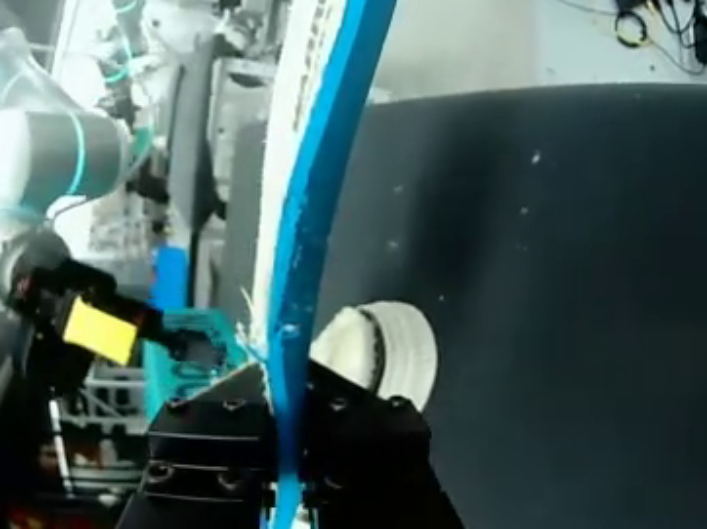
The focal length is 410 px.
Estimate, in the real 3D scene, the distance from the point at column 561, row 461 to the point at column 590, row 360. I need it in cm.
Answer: 5.5 centimeters
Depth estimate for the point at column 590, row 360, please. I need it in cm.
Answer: 17.2 centimeters
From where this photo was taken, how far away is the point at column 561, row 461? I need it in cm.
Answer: 17.7 centimeters
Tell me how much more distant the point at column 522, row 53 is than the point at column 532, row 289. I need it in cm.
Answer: 76.5 centimeters
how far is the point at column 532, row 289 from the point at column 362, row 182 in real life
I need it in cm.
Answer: 19.6 centimeters
